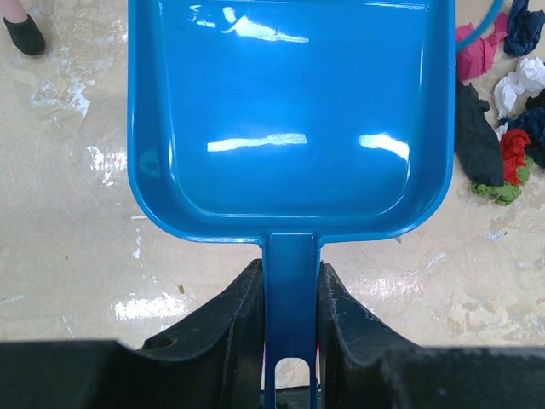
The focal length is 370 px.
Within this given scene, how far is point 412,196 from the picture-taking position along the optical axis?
0.459ft

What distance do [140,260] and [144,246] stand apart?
12 millimetres

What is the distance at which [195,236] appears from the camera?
0.433 feet

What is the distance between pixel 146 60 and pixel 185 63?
0.044ft

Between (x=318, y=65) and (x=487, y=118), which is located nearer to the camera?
(x=318, y=65)

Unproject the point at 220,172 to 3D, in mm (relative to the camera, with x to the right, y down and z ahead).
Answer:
(-20, -12, 147)

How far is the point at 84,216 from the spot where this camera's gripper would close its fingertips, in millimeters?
234

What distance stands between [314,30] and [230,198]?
7.3 centimetres

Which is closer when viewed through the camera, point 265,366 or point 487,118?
point 265,366

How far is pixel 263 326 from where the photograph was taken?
0.129 meters

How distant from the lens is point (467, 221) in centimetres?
35.5

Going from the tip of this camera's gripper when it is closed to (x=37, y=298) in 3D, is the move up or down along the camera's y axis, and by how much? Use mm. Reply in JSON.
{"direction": "down", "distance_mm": 51}

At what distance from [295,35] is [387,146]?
0.056 metres

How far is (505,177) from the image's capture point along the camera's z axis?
337 mm

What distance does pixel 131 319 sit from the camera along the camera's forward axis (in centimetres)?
32.3

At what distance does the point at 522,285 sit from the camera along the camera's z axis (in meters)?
0.365

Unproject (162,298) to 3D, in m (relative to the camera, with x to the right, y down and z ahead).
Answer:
(-0.094, 0.081, 0.325)

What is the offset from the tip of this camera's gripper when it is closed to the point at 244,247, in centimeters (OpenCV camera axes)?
(-3.2, 1.3, 18.3)

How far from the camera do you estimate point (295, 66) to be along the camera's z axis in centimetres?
14.2

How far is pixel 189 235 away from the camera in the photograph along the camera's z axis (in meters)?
0.132

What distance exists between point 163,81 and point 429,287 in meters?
0.316

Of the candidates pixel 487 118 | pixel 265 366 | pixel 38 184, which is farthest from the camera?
pixel 487 118

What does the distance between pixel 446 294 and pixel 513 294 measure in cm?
8.2

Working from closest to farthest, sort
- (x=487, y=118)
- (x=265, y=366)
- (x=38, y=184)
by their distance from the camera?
1. (x=265, y=366)
2. (x=38, y=184)
3. (x=487, y=118)

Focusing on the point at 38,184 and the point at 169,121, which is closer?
the point at 169,121

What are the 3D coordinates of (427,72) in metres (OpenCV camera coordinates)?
(0.061, -0.052, 0.138)

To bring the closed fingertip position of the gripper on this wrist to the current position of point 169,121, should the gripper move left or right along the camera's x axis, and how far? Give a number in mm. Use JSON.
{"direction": "left", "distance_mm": 48}
